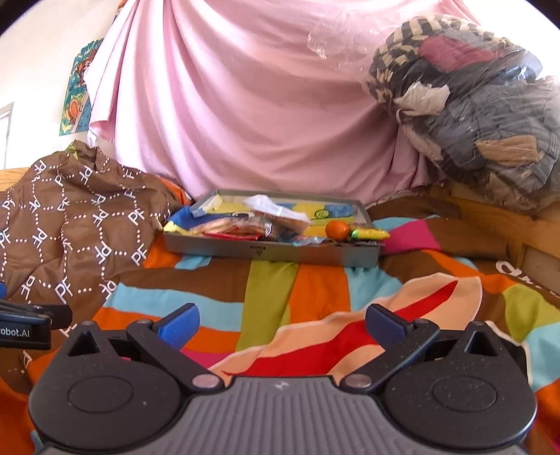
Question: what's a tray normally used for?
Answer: Holding or carrying a group of items together.

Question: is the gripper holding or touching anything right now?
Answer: It's not holding anything; the space between the fingers is empty.

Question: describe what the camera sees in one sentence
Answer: A shallow grey tray of mixed packets and small items sits on a colourful patterned cloth, with a draped pink sheet behind it, a brown patterned cloth to the left and a stuffed plastic bag at upper right.

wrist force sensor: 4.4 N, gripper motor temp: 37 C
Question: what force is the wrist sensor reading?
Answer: 4.4 N

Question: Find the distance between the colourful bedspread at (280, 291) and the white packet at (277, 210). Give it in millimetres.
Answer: 112 millimeters

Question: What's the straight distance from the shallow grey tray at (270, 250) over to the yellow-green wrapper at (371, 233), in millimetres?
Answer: 149 millimeters

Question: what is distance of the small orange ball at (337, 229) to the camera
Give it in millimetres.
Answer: 371 millimeters

